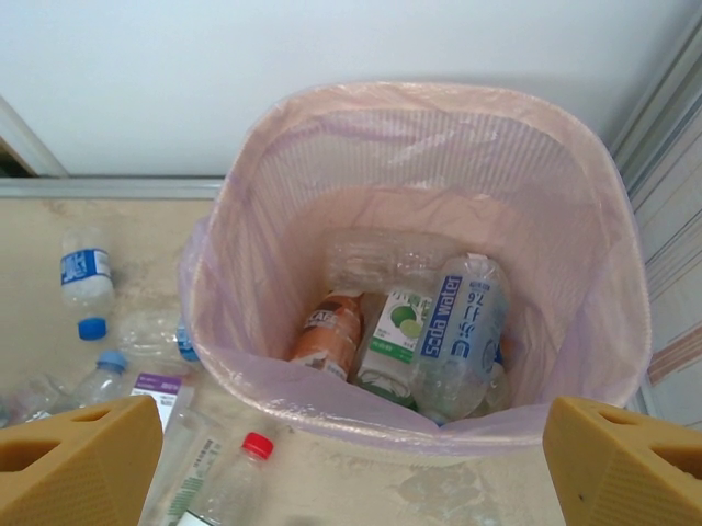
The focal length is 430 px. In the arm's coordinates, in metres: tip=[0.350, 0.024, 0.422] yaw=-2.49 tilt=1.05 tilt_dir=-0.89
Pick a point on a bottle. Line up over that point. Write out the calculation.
Bottle: pixel (227, 499)
Going straight down, the gripper lands at: (370, 516)
Gap right in the picture ≈ -0.139 m
Gap up in the picture ≈ 0.012 m
Picture right, in the arm's axes = (cos(yaw), sin(yaw)) = (cos(-2.49), sin(-2.49)) = (-0.795, -0.606)
Picture up, in the arm's axes = (-sin(yaw), cos(yaw)) = (0.606, -0.795)
Move = gap right * picture right + gap up * picture up = -0.139 * (-0.795, -0.606) + 0.012 * (0.606, -0.795) = (0.118, 0.075) m
Target = tip + move = (0.350, 0.024) + (0.118, 0.075) = (0.468, 0.099) m
Length of the move = sqrt(0.118^2 + 0.075^2) = 0.140 m
Lined up already (within 0.02 m)? 0.140 >= 0.02, so no
